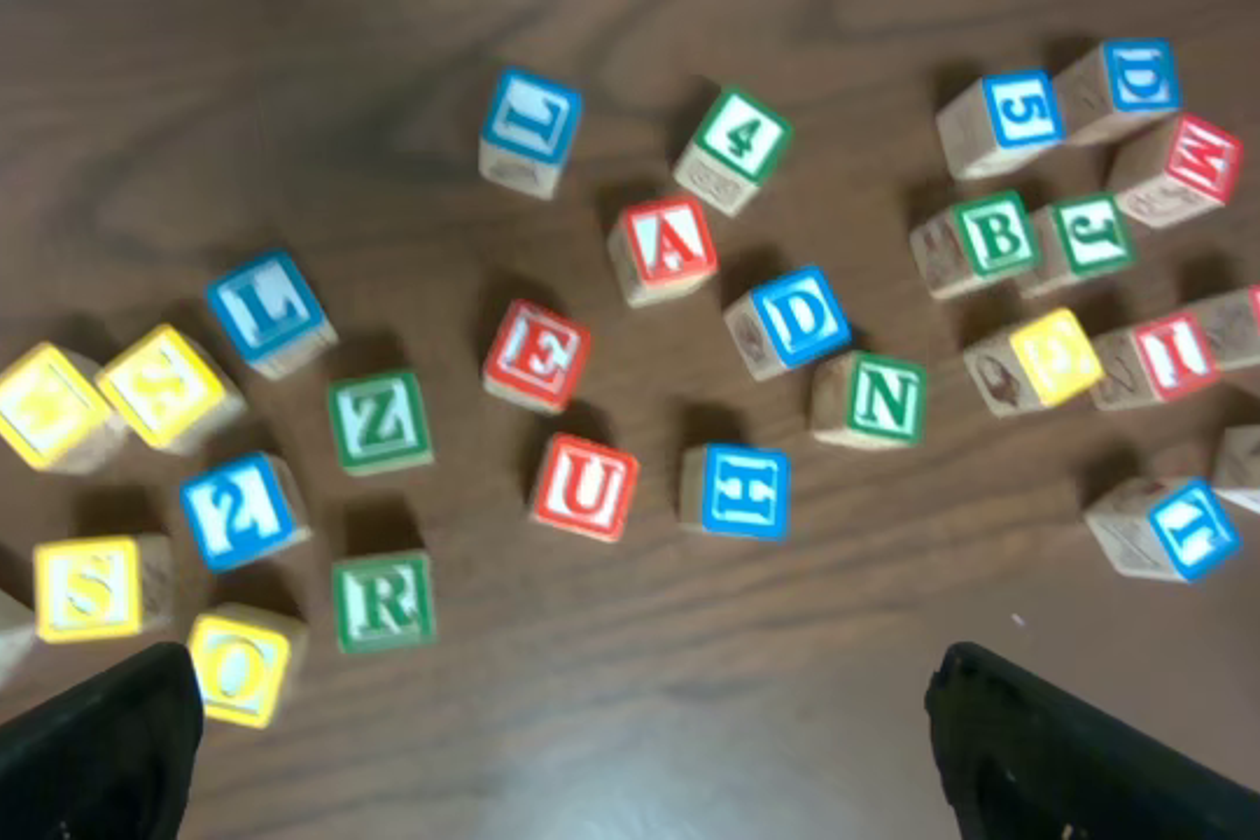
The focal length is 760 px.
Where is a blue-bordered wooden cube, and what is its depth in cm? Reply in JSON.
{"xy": [264, 304], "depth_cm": 25.4}
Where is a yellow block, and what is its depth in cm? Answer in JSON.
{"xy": [1053, 348], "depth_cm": 28.9}
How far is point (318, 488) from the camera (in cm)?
27.9
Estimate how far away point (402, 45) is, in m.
0.302
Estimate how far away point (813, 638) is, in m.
0.296
